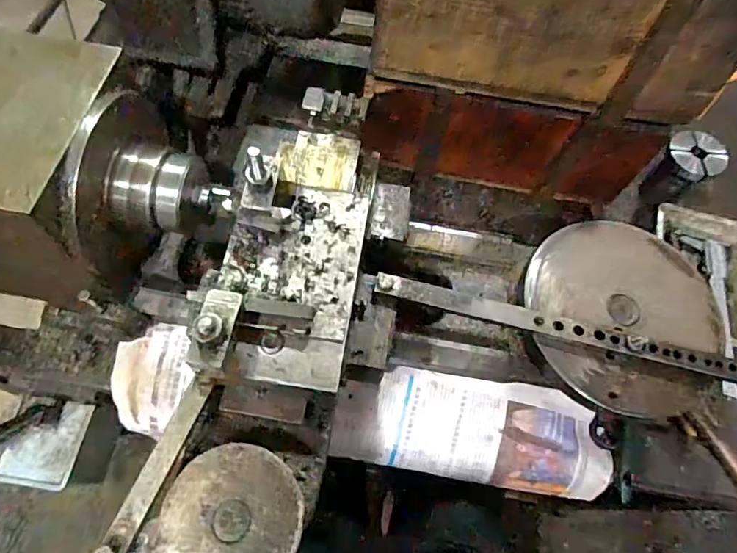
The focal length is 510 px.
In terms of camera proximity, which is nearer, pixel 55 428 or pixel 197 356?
pixel 197 356

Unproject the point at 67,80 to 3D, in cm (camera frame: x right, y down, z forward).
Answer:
(-23.4, -15.3, 37.8)

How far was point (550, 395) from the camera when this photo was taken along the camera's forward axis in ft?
1.838

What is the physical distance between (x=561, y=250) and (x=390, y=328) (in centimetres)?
19.4

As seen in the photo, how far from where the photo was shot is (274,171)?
16.27 inches

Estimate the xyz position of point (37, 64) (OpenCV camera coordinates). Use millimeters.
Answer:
(-253, -162, 369)

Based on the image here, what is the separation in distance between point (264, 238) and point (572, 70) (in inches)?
13.90

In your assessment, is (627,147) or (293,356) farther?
(627,147)

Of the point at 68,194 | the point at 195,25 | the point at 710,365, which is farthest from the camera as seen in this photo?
the point at 195,25

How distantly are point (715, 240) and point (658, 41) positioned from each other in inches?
13.49

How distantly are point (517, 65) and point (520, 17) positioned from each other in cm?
5.5

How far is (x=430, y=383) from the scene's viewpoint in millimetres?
558

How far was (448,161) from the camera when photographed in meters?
0.650

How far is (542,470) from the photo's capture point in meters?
0.552

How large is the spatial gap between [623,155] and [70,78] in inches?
22.93

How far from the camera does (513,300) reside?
52.8cm

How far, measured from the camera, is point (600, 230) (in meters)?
0.520

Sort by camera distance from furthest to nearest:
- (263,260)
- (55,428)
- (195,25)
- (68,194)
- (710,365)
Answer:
(55,428) > (195,25) > (710,365) > (263,260) > (68,194)

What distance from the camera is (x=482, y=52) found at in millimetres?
491

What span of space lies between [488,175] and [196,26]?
39.5cm

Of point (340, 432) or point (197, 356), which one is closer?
point (197, 356)

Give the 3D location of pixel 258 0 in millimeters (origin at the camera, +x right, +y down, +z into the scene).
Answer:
(-127, -320, 556)

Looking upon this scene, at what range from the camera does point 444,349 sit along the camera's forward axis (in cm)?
47.9
